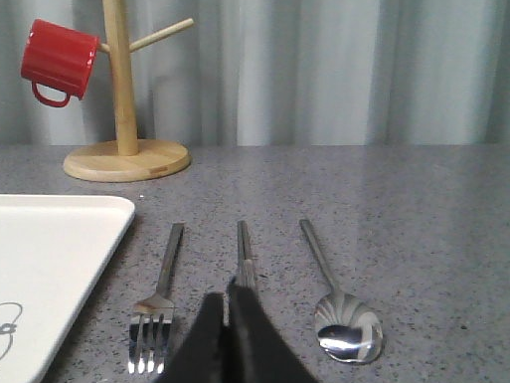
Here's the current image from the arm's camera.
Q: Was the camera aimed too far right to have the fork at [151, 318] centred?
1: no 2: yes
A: 2: yes
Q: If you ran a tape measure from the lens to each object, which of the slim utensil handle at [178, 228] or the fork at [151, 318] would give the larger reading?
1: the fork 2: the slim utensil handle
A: 2: the slim utensil handle
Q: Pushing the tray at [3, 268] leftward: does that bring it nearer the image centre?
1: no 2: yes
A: 1: no
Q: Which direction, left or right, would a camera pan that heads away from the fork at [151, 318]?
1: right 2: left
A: 1: right
